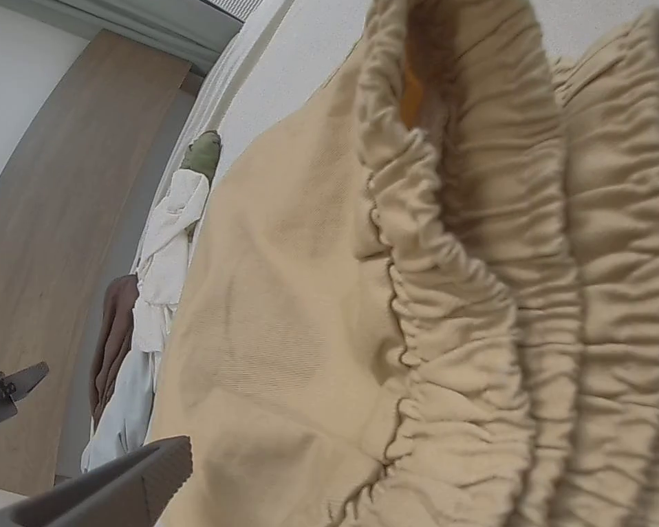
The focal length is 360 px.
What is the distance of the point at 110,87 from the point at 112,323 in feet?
3.064

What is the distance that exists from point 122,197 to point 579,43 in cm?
116.2

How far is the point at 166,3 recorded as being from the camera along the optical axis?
1.001 meters

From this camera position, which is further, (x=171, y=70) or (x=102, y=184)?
(x=171, y=70)

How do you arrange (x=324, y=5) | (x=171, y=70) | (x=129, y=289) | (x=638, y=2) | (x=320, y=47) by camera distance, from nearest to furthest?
(x=638, y=2)
(x=320, y=47)
(x=324, y=5)
(x=129, y=289)
(x=171, y=70)

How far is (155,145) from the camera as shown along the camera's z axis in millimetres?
1101

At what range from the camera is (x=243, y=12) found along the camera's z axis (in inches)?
44.52

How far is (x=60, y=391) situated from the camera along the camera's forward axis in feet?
2.506

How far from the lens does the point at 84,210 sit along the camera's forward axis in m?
0.926

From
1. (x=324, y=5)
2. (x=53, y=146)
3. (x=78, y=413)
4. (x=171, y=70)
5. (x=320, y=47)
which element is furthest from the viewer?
(x=171, y=70)

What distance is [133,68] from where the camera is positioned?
111.4 cm

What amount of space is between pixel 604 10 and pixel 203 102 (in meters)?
1.040

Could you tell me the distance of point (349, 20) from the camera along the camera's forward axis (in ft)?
0.821

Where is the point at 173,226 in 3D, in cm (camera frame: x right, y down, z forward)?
(-19.4, -4.5, 42.4)

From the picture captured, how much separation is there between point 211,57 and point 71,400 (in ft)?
4.018

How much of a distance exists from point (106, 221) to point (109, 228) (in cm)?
2.3

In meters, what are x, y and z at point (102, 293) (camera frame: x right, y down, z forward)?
(-0.631, 0.081, 0.896)

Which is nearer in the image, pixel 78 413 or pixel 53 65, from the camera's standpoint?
pixel 78 413

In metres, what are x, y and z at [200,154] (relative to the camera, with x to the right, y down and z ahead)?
(-0.177, -0.148, 0.464)

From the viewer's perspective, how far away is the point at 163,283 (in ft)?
1.297

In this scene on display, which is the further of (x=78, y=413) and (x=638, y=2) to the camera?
(x=78, y=413)

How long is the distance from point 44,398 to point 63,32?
129.4 cm

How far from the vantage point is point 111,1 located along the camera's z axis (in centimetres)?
94.5
